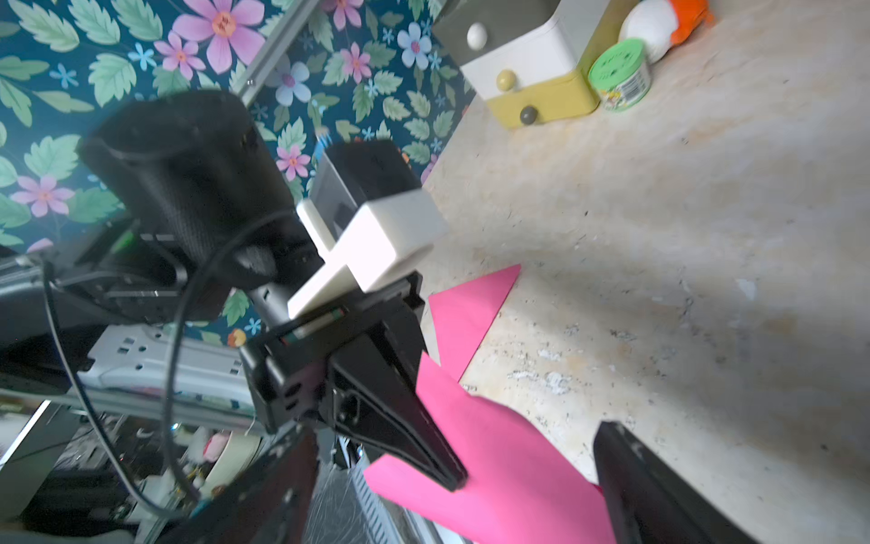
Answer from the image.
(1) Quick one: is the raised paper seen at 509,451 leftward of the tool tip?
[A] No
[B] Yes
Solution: A
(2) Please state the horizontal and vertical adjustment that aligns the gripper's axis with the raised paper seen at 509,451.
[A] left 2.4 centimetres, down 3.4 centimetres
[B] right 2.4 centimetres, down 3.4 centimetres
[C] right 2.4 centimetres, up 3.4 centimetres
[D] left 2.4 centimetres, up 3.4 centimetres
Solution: B
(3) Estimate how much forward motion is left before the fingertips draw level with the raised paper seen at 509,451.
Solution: 1.9 centimetres
